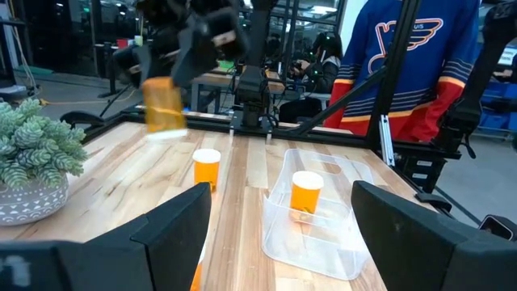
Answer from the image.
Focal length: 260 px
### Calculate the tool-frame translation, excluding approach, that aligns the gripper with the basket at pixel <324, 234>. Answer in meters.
The alignment correction needed for the basket at pixel <324, 234> in the tool frame is 0.083 meters to the right and 0.195 meters down.

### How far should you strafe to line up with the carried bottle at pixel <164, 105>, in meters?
For the carried bottle at pixel <164, 105>: 0.116 meters to the left.

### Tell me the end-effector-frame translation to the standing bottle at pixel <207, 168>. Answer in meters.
In the end effector's own frame, reaching the standing bottle at pixel <207, 168> takes a move of 0.101 meters to the left, 0.126 meters down and 0.305 meters forward.

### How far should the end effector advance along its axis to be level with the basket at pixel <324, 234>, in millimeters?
Estimated 222 millimeters.

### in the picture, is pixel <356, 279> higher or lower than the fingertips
In the picture, pixel <356, 279> appears lower than the fingertips.

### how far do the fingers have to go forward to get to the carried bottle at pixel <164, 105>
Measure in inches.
That'd be 7.4 inches.

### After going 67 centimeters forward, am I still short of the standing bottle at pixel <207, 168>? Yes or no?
No

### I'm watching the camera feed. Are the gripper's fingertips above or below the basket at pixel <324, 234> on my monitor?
In the image, the gripper's fingertips are above the basket at pixel <324, 234>.

